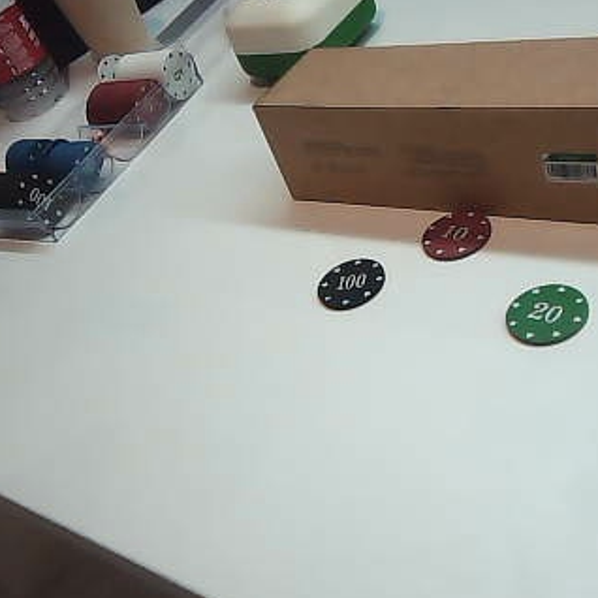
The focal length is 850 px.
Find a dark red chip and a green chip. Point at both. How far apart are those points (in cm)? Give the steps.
Dark red chip: pixel (454, 236), depth ≈ 46.2 cm
Green chip: pixel (546, 314), depth ≈ 40.0 cm
Offset across the image ≈ 5.8 cm
Depth offset = 46.2 - 40.0 = 6.2 cm
Total distance = √(offset across the image² + depth offset²) = √(5.8² + 6.2²) = 8.5 cm
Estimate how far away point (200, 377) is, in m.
0.451
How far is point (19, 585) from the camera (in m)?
1.311
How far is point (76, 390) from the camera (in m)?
0.478
